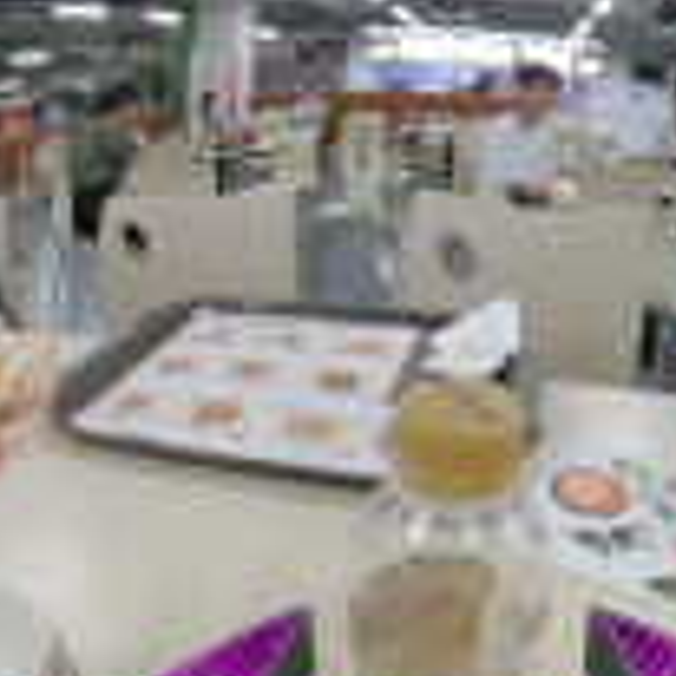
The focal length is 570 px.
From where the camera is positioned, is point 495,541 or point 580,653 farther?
point 580,653

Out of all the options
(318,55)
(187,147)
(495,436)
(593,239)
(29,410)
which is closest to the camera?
(495,436)

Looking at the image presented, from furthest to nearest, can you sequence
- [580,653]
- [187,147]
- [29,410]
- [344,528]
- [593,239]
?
[187,147] → [593,239] → [29,410] → [344,528] → [580,653]

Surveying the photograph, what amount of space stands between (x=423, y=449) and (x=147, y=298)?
2.765ft

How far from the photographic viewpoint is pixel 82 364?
526 mm

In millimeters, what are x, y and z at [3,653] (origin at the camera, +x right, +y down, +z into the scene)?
(-184, 148, 220)

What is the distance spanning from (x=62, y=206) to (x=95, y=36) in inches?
229.84

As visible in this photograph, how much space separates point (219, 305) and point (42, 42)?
8.273 metres

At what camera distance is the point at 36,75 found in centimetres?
663.2

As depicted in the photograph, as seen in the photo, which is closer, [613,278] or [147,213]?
[613,278]

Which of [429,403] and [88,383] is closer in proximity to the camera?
[429,403]

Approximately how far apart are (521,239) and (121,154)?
91.23 inches

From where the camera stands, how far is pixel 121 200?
0.884 meters

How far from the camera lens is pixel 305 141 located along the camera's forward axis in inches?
132.36

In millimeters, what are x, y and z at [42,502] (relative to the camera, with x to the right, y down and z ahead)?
(-232, 114, 382)

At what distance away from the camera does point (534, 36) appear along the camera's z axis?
6.622 metres

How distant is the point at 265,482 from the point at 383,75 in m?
7.671

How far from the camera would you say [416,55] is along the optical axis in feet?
22.981

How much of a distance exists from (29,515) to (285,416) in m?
0.224

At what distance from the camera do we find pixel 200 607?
0.294 metres

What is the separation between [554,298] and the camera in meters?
0.746

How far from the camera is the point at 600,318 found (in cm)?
74.1

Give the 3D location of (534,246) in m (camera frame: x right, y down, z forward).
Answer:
(0.261, -0.129, 0.740)
